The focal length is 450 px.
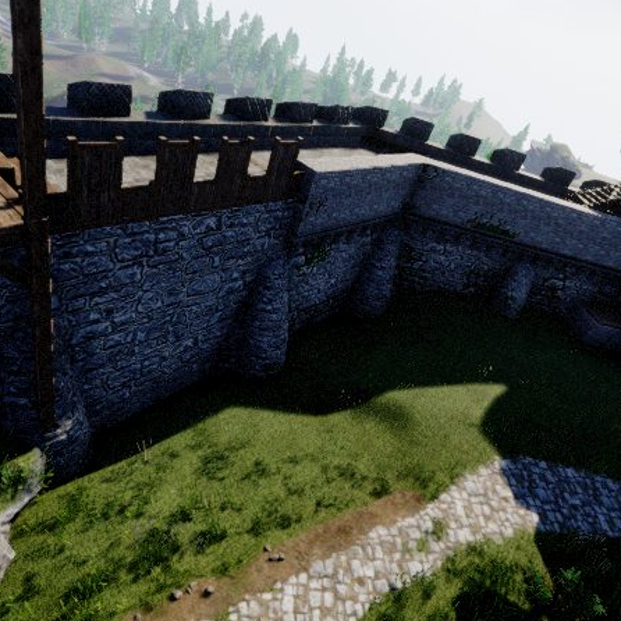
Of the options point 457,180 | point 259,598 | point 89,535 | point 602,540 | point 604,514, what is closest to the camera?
point 259,598

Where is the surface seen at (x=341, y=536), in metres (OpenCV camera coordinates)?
(0.91, 6.30, 12.68)

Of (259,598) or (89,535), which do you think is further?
(89,535)

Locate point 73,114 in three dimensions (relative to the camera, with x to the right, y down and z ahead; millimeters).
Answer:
(-6681, -5558, 12715)

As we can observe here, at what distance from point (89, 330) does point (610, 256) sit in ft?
85.6

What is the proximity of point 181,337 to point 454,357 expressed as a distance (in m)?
12.9

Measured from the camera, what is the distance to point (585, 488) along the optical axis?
16.2 metres

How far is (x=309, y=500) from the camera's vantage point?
552 inches

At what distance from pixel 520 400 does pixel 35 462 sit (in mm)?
17908

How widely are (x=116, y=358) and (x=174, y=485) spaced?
4262 mm

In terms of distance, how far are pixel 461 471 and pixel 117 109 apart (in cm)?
1617

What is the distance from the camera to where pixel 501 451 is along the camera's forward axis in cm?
1655

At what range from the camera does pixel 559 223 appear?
22.9 meters

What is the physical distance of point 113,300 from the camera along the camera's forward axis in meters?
12.7

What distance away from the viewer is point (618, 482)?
1687 centimetres

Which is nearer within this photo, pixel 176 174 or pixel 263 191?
pixel 176 174

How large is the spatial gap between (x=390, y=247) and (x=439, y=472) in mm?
11593

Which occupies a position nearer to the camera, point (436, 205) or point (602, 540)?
point (602, 540)

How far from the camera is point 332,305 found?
2385 centimetres

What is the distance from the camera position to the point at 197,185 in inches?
486

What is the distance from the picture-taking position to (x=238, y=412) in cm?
1721

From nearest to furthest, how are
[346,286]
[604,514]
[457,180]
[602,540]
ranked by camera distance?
[602,540] → [604,514] → [457,180] → [346,286]

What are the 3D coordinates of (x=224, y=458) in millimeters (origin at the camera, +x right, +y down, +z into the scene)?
(-2797, 4885, 15130)
